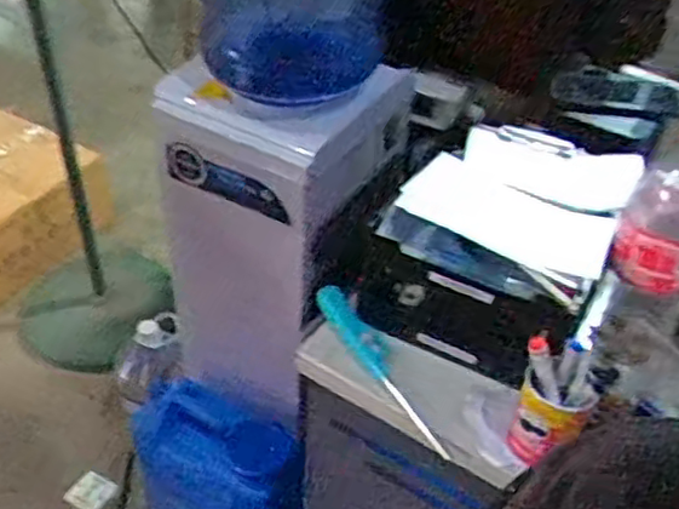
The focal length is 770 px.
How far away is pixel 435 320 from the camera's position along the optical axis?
3.302 feet

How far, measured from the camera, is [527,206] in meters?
0.948

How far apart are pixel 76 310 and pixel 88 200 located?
1.353ft

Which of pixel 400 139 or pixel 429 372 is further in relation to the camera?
pixel 400 139

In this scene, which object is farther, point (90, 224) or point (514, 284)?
point (90, 224)

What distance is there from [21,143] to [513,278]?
2.234 meters

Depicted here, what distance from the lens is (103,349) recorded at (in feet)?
7.510

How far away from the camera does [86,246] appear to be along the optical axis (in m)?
2.350

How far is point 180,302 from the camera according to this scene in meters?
1.722

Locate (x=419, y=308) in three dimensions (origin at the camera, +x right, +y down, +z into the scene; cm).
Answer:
(10.3, 7.0, 100.6)

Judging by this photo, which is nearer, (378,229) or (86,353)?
(378,229)

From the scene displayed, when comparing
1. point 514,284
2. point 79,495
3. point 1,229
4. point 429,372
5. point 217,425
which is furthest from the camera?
point 1,229

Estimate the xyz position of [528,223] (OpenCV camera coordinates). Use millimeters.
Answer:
(231, -38, 970)

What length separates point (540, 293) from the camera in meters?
0.811

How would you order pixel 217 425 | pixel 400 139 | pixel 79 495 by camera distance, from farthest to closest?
1. pixel 79 495
2. pixel 217 425
3. pixel 400 139

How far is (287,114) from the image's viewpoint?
1116 mm

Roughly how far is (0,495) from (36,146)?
50.12 inches

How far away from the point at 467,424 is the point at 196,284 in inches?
37.55

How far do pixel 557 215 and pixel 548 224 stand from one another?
0.025 m

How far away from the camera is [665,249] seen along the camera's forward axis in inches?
30.96

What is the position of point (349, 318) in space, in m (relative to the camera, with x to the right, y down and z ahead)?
(0.012, 0.081, 0.984)

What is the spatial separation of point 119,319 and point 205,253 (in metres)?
0.732

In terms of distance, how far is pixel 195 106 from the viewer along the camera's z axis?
1159 millimetres
